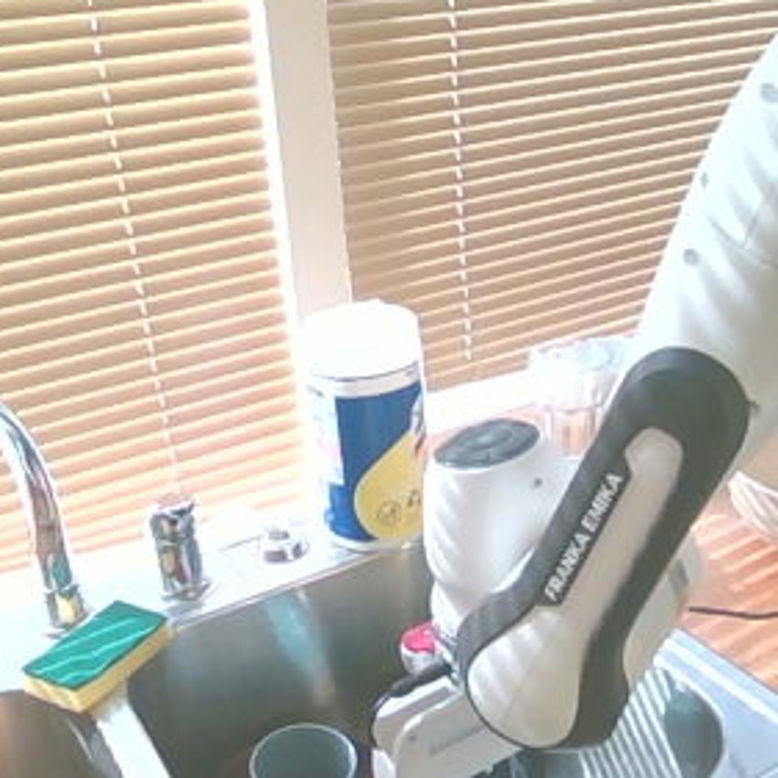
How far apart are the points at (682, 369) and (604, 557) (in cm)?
10.5
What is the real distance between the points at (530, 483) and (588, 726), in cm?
15.0
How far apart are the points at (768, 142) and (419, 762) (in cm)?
47.0
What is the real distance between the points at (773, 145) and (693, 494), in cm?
16.1
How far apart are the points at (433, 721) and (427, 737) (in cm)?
1.3
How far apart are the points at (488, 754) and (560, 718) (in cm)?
21.4
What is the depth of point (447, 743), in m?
0.743
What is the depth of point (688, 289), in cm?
51.1
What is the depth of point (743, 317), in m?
0.497
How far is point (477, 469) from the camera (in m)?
0.661
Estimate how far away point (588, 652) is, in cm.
55.8
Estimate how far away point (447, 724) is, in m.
0.736
